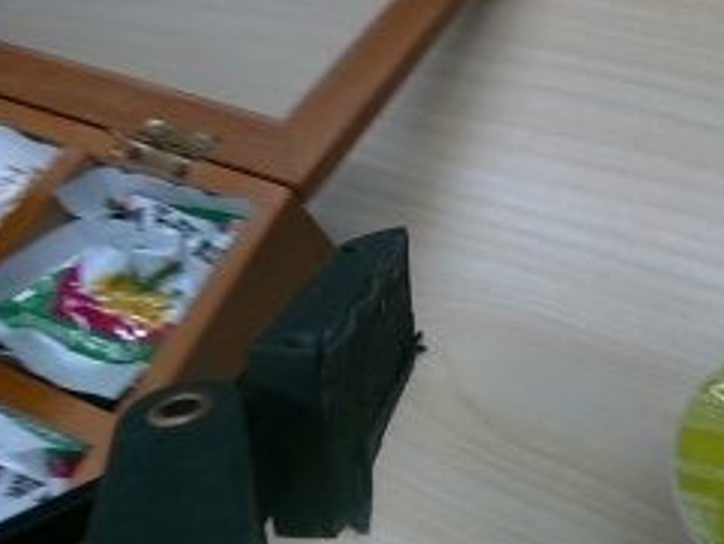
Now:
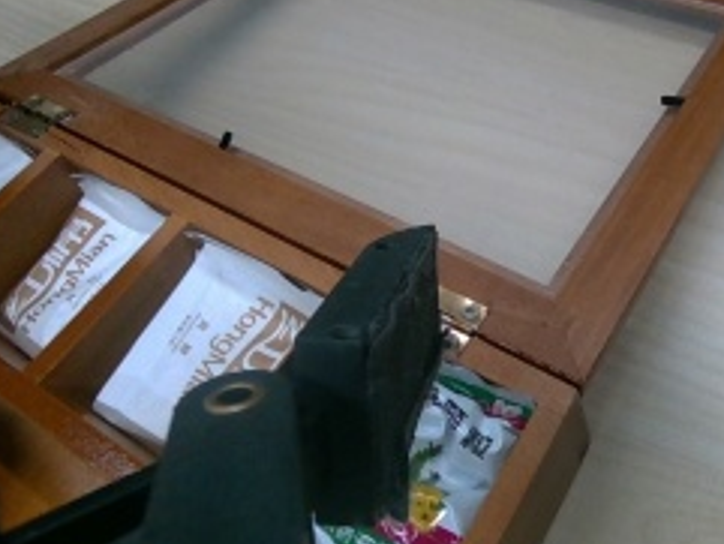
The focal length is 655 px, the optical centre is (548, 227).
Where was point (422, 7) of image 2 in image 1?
out of view
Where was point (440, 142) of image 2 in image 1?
[223, 35]
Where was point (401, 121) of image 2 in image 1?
[184, 20]
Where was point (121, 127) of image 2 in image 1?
out of view
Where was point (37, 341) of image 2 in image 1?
out of view
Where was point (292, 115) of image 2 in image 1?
[74, 25]
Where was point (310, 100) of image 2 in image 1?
[93, 10]
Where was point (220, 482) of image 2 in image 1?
on the gripper
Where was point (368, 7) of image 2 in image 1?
out of view
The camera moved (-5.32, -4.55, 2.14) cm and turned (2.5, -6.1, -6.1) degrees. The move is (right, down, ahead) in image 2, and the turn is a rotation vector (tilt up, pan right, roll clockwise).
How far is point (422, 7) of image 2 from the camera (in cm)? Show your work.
In image 1: out of view, so can't triangulate
Depth ≈ 30.9 cm
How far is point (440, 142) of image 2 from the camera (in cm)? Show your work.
In image 1: (223, 35)
Lens distortion: small
Without the rotation = (223, 35) rotated by (-2.5, 6.1, 6.1) degrees = (328, 45)
Parallax in x = 328 - 440 = -112 px
Pixels from centre = 328 - 548 = -220 px
Depth = (focal length · move right - pixels from centre · move ahead) / parallax = (655 · (-5.32) - (-220) · 2.14) / (-112) = (-3484.6 - (-470.8)) / (-112) = -3013.8 / (-112) = 26.9 cm
